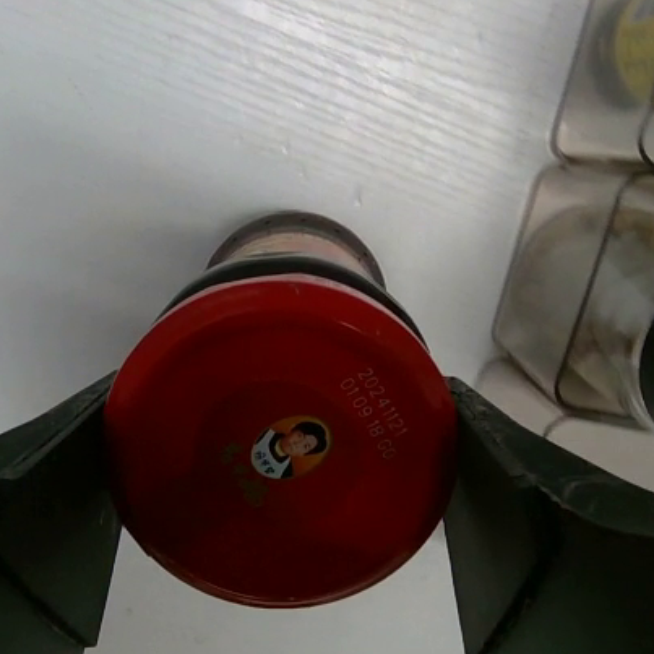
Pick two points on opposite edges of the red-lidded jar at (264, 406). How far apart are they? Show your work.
Actual span ≈ 6.5 cm
Opposite edges: (162, 315), (421, 546)
Span in pixels = √((421 − 162)² + (546 − 315)²) = 347 px
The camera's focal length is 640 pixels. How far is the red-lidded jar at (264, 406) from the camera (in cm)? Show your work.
Depth = focal length × actual span ÷ span in pixels = 640 × 6.5 ÷ 347 = 12.0 cm
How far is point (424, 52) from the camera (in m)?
0.230
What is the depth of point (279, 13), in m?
0.223
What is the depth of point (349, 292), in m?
0.113
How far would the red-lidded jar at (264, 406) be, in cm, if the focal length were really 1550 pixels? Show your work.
Depth = focal length × actual span ÷ span in pixels = 1550 × 6.5 ÷ 347 = 29.0 cm
